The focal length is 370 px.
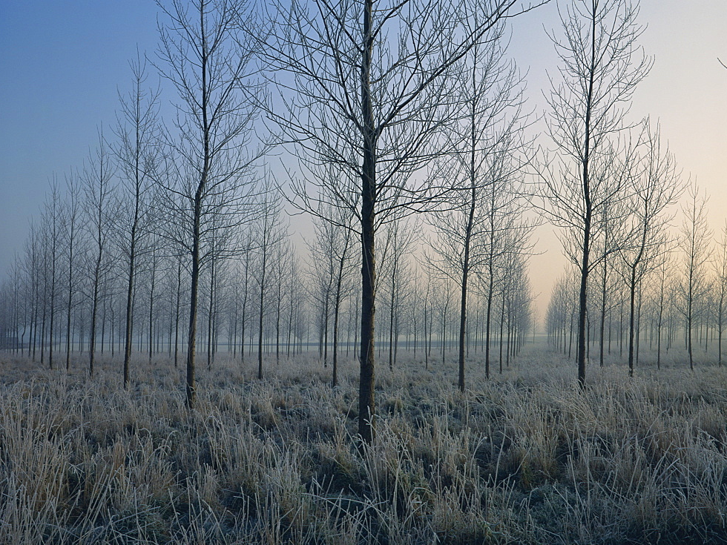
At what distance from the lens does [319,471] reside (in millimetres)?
3661

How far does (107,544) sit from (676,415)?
6056mm

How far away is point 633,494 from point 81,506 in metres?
4.43

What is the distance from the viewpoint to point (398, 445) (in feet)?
13.1

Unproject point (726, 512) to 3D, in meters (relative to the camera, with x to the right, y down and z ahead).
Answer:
(2.56, 1.69, 2.59)

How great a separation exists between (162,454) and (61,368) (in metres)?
13.2

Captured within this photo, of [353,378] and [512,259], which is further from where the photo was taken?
[512,259]

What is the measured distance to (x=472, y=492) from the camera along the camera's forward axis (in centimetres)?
328

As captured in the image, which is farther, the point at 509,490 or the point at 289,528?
the point at 509,490

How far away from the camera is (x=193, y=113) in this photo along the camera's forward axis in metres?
6.64

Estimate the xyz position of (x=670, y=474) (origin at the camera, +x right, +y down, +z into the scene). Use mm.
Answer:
(2472, 1629, 2949)

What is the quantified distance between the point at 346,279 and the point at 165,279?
12927 mm

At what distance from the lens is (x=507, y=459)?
3877 millimetres

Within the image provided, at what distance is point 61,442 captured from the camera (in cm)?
353

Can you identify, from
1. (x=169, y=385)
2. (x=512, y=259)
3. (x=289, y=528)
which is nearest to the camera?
(x=289, y=528)

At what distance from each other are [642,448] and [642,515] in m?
1.41

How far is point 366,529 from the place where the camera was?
2703mm

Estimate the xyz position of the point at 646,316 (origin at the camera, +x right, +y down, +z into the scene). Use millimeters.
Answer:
(26971, 4252, 34973)

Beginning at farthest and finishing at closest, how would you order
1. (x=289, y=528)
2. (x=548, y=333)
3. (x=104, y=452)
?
(x=548, y=333), (x=104, y=452), (x=289, y=528)

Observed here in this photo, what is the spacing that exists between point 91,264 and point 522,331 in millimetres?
38585

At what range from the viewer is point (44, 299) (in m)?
17.2

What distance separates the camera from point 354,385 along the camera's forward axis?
9.98 metres

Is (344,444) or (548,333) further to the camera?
(548,333)
